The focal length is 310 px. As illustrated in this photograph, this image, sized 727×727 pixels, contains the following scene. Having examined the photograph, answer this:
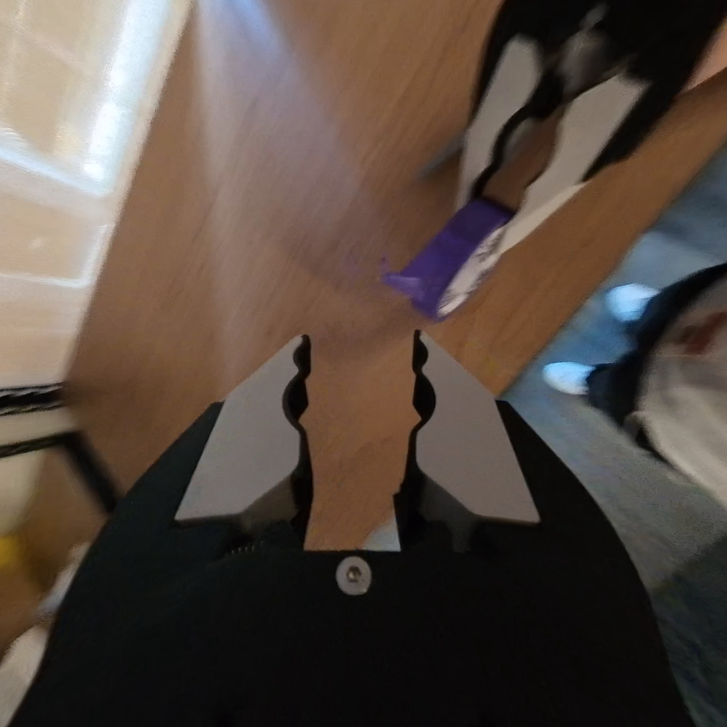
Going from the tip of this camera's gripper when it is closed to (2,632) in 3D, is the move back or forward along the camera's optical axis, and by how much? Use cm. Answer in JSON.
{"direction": "forward", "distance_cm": 26.7}

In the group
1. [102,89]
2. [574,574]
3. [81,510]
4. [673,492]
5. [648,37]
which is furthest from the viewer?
[673,492]

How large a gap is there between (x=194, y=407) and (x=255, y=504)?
17.02 inches

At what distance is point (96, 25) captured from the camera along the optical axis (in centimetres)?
36.1

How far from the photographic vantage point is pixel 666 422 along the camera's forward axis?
413mm

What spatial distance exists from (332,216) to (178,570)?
0.342 m

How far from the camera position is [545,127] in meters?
0.251

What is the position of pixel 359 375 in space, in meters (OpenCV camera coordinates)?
(-0.004, 0.013, 0.329)

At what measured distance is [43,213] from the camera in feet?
1.394

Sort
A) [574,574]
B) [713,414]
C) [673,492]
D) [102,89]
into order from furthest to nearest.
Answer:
[673,492]
[102,89]
[713,414]
[574,574]

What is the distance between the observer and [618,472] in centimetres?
119.0

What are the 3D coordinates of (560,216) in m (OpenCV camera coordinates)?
(0.160, -0.120, 0.249)

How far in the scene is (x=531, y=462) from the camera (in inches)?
2.88

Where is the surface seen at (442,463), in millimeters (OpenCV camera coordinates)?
(19, 24, 73)

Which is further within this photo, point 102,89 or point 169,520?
point 102,89

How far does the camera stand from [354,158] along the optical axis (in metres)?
0.321

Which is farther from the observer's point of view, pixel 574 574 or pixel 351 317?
pixel 351 317

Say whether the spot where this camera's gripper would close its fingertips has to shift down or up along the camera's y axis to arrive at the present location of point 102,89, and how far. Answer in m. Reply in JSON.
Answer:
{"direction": "up", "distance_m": 0.340}

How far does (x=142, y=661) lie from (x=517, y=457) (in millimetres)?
78

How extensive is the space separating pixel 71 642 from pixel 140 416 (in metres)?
0.541

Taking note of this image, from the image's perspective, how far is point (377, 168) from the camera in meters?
0.311

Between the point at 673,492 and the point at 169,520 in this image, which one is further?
the point at 673,492

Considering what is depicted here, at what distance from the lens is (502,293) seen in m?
0.268

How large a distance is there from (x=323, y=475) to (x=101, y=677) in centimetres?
32.4

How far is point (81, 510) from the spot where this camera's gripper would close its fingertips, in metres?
0.750

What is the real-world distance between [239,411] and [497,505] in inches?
2.79

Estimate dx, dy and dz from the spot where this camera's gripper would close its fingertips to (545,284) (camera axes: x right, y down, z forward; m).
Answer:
(0.153, -0.052, 0.102)
